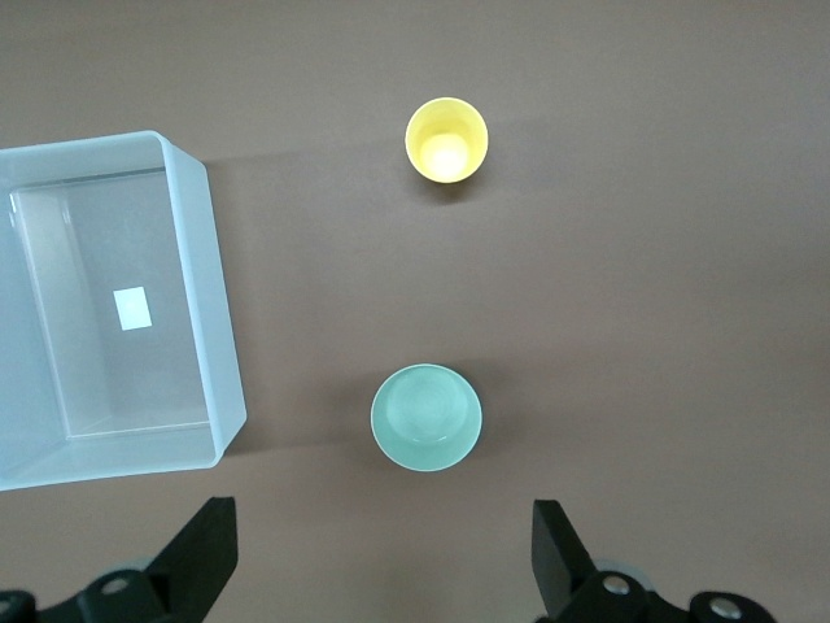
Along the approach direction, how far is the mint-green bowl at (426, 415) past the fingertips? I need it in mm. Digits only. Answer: 416
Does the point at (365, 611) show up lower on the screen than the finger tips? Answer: yes
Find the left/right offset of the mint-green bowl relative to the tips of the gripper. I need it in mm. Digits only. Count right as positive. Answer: 18
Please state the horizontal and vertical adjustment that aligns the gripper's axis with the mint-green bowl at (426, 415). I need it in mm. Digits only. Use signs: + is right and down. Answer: [18, 89]
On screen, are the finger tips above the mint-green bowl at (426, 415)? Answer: no
